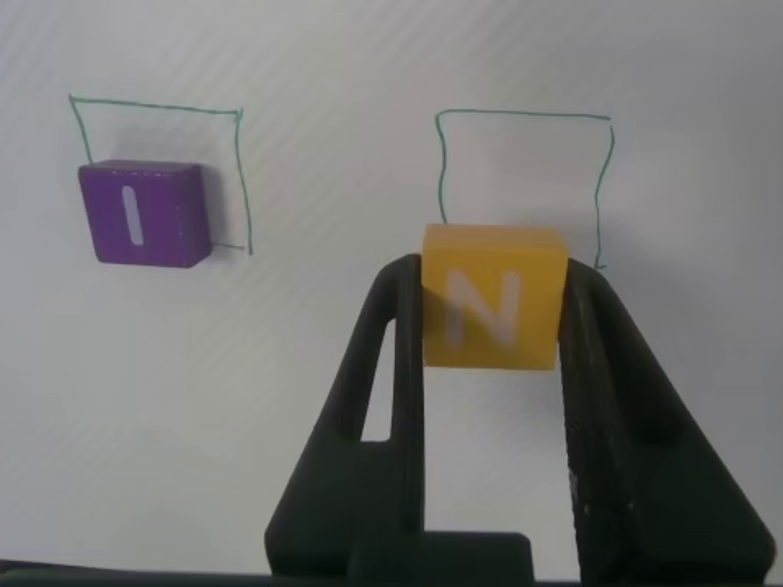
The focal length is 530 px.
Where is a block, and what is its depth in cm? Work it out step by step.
Position in the image: (491, 266)
Opposite edges: (495, 225), (495, 367)
Apparent span = 367 - 225 = 142 px
Physical span: about 3.3 cm
Depth = focal length * physical span / apparent span = 530 * 3.3 / 142 = 12.3 cm
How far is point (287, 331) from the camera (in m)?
0.182
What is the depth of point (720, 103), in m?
0.145
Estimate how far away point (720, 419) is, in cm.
18.4
